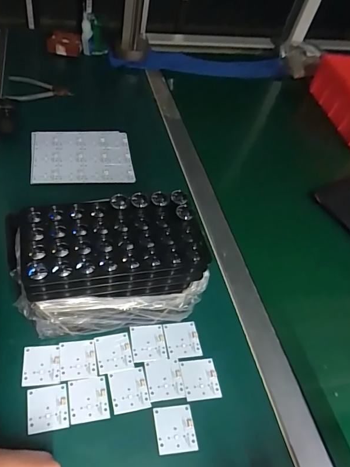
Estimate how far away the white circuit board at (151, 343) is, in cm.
44.4
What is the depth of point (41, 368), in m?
0.41
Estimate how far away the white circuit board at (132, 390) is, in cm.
40.8
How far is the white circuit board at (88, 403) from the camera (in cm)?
39.8
